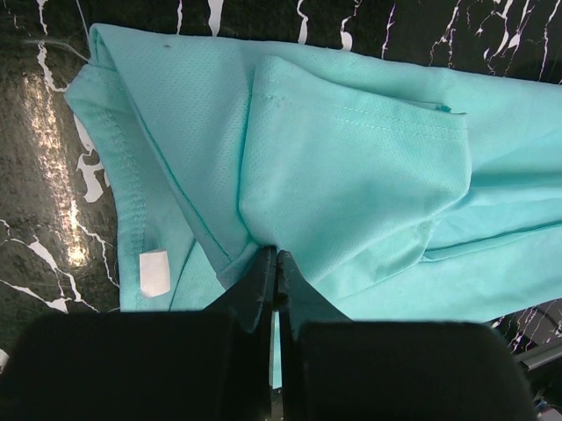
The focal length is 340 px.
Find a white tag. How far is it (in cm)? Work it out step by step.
Location: (153, 262)
Edges: (140, 273), (169, 273)
Span in the image = 169 - 140 = 29 px
True span ≈ 1.4 cm
Distance = focal length · true span / span in the image = 340 · 1.4 / 29 = 16.4 cm
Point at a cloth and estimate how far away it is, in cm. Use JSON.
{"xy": [407, 180], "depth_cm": 19.5}
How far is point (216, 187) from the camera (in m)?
0.150
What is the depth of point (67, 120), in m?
0.142
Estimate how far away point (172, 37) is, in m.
0.138
